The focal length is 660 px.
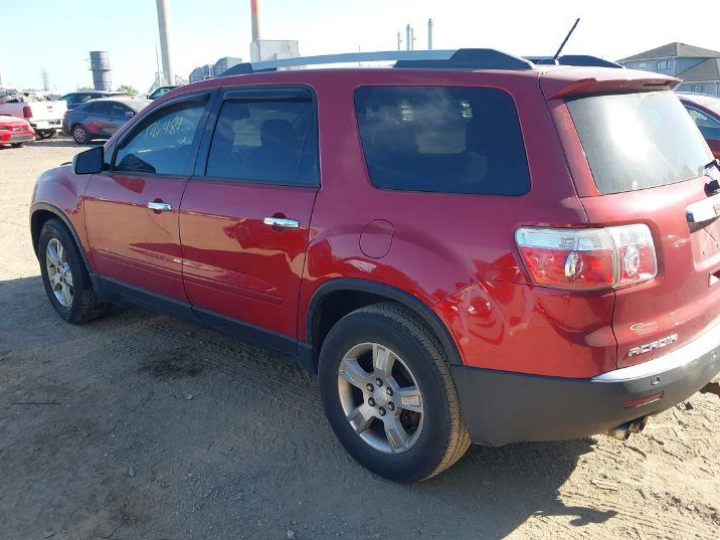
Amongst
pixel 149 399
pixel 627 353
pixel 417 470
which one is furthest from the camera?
pixel 149 399

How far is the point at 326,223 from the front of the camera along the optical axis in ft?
10.4

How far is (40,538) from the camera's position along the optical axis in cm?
281

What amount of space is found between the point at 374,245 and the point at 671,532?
1.76 meters

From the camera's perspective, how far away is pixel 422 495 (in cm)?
306

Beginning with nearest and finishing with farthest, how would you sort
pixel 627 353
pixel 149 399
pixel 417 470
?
pixel 627 353, pixel 417 470, pixel 149 399

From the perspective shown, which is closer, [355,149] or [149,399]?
[355,149]

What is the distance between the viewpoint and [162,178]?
4.21 meters

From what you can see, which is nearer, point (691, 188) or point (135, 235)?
point (691, 188)

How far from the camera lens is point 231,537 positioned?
9.17 feet

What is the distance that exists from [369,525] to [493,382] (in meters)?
0.85

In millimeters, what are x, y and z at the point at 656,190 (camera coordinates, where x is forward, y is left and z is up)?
(2693, -1225, 329)

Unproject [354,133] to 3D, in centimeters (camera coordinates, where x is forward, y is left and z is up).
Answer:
(319, 3, 66)

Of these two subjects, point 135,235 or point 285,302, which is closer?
point 285,302

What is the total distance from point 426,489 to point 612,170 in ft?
5.49

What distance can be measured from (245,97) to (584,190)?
83.5 inches

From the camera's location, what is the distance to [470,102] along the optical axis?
9.26 ft

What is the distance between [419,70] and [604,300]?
4.40 ft

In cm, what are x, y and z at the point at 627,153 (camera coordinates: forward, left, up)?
(270, -111, 48)

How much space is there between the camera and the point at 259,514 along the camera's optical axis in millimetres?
2936

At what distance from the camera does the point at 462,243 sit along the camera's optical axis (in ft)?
8.70

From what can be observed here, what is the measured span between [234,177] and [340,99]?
2.74ft

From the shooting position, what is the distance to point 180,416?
3.81m
